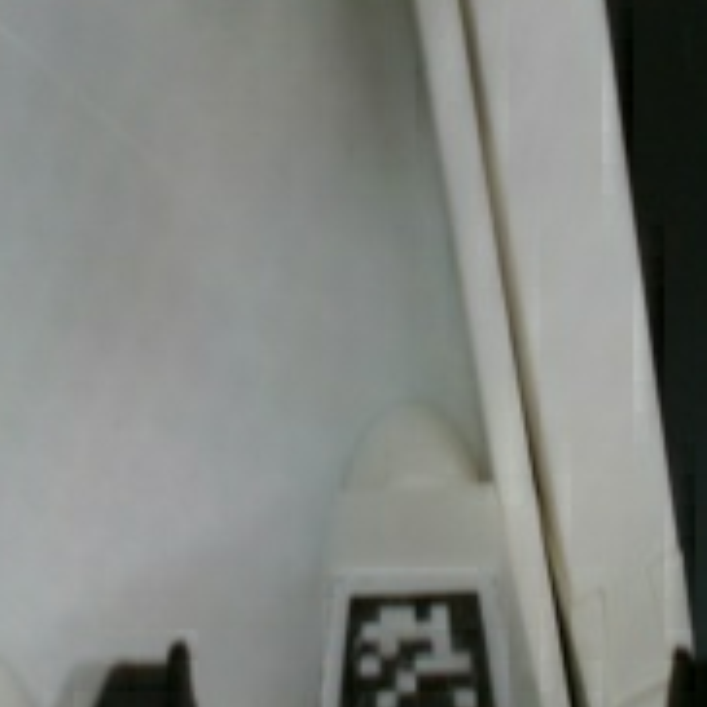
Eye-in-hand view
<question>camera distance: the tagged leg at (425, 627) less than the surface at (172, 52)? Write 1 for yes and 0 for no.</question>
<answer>1</answer>
